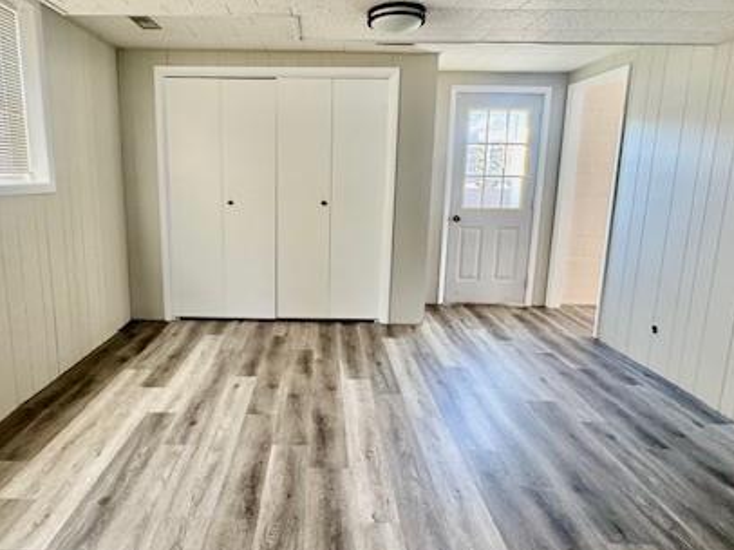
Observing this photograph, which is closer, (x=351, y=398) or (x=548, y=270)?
(x=351, y=398)

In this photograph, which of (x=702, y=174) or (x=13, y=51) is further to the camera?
(x=702, y=174)

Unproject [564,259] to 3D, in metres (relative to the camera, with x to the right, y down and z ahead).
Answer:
(1.94, -0.18, 4.64)

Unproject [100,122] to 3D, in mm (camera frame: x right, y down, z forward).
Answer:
(-2036, -1164, 2985)

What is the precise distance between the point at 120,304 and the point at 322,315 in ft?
5.80

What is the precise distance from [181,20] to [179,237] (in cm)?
174

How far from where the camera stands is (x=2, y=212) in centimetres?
200

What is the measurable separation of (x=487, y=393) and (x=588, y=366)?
0.98 meters

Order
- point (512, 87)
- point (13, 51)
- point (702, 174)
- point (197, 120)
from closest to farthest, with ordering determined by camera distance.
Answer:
point (13, 51), point (702, 174), point (197, 120), point (512, 87)

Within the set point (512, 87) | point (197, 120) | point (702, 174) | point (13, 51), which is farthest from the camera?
point (512, 87)

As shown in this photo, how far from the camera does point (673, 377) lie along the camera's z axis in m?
3.13

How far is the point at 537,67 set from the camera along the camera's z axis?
416cm

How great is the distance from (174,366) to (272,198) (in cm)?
160

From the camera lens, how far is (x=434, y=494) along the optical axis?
1899mm

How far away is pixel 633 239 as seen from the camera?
3.44m

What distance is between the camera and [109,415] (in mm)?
2254

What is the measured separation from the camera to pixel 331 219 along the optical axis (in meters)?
3.79

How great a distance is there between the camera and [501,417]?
8.43ft

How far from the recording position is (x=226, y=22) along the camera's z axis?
268cm

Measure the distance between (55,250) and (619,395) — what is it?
3649 mm

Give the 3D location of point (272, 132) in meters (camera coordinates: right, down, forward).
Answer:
(-0.84, -1.22, 3.54)

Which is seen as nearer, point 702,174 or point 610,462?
point 610,462

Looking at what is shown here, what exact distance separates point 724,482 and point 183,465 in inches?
96.2
